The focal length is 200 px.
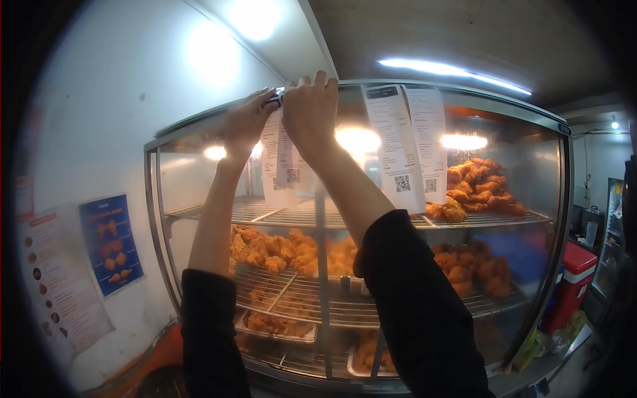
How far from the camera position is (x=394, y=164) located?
0.256m

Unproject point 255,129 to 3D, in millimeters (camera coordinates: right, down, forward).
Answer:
(-105, -111, 264)

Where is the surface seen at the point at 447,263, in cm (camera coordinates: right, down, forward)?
(35.4, 16.9, 52.1)

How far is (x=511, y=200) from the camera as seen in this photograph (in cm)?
36.0

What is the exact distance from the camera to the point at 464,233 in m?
0.833

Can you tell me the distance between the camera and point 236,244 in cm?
69.9

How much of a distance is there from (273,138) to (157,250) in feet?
1.751

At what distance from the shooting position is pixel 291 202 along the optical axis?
1.075ft

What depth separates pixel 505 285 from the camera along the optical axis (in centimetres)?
36.3

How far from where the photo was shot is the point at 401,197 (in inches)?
10.17

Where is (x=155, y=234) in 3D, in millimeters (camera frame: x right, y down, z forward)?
(-534, 83, 456)

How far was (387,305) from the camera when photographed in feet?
0.550

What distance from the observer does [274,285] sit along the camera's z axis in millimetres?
697
